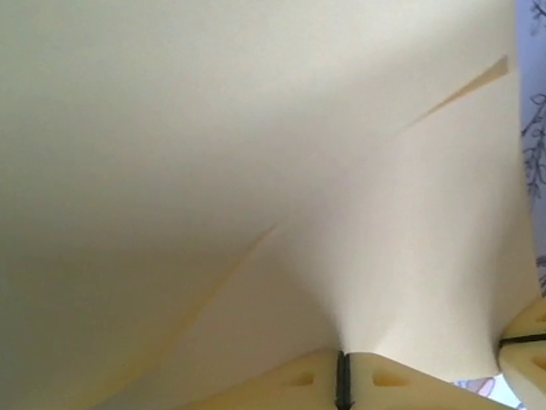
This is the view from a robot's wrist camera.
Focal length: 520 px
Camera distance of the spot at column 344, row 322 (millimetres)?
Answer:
93
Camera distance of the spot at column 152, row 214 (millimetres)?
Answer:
69
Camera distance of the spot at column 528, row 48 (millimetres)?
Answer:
99
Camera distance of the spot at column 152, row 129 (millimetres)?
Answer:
66
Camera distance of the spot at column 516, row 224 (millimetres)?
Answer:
115
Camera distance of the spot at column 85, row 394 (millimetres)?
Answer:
71
